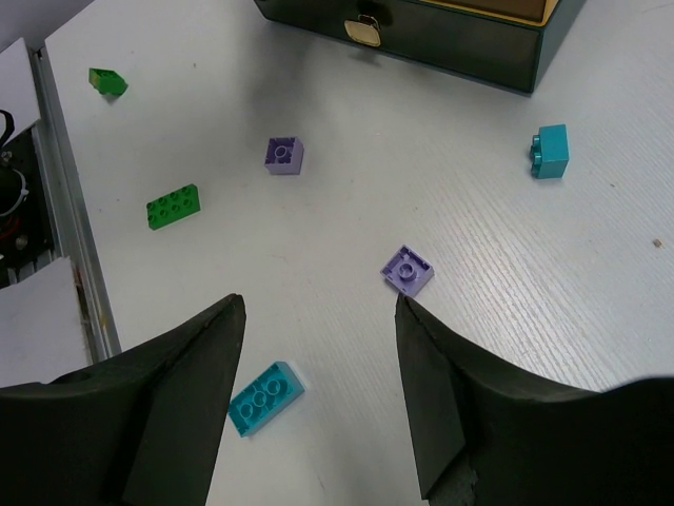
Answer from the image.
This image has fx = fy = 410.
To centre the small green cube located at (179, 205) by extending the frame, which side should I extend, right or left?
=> left
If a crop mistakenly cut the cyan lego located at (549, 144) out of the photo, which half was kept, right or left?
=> left
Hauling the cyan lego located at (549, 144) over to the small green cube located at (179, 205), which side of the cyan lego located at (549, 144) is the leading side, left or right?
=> left
